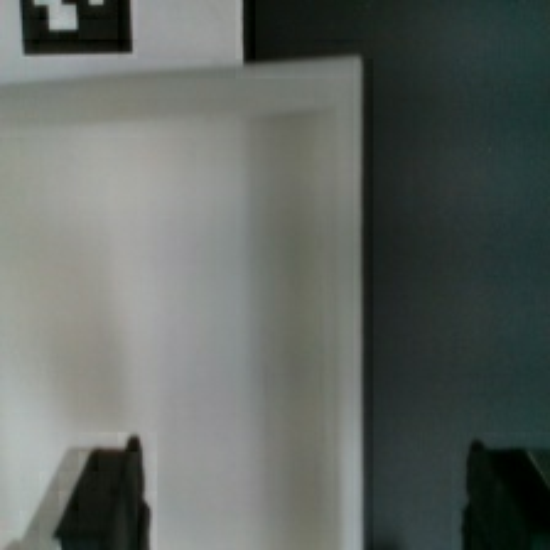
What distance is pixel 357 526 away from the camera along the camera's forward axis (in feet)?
0.68

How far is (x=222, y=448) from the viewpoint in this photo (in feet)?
0.65

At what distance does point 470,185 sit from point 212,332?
136 millimetres

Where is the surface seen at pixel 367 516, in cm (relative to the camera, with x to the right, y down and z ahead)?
(4.7, 7.4, 20.9)

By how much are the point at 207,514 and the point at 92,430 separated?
0.204 feet

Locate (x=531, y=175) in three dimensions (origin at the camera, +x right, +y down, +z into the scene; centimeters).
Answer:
(12.8, -2.7, 19.8)

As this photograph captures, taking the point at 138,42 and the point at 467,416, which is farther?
the point at 467,416

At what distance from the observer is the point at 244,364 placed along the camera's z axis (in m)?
0.20

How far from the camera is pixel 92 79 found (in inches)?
7.01

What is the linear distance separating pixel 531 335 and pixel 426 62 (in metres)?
0.10

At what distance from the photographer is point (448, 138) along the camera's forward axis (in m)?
0.19

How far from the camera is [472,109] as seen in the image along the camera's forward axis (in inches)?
7.59

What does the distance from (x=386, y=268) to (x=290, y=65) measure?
7.4cm

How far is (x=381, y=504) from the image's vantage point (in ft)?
0.69

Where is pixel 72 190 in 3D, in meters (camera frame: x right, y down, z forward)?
(-0.097, -0.021, 0.182)

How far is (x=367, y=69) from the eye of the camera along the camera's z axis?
188 millimetres

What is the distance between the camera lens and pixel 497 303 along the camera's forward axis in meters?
0.20

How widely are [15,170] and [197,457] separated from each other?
0.12 metres

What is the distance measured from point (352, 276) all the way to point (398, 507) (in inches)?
3.02

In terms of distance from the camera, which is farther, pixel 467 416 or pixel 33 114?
pixel 467 416

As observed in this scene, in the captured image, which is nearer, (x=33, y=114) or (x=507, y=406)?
(x=33, y=114)
